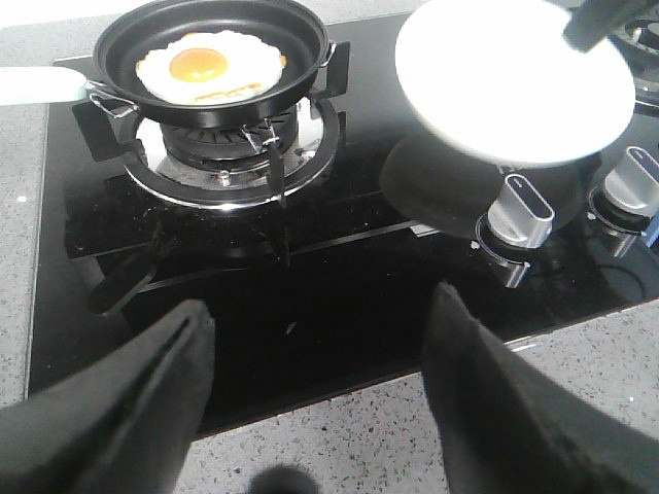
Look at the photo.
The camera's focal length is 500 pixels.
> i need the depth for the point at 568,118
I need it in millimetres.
373mm.
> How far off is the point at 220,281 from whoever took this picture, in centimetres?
32.6cm.
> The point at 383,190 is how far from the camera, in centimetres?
38.5cm.
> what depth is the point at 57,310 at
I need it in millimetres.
310mm.
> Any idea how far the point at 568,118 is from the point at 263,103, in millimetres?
223mm.
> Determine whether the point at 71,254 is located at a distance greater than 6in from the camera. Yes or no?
Yes.
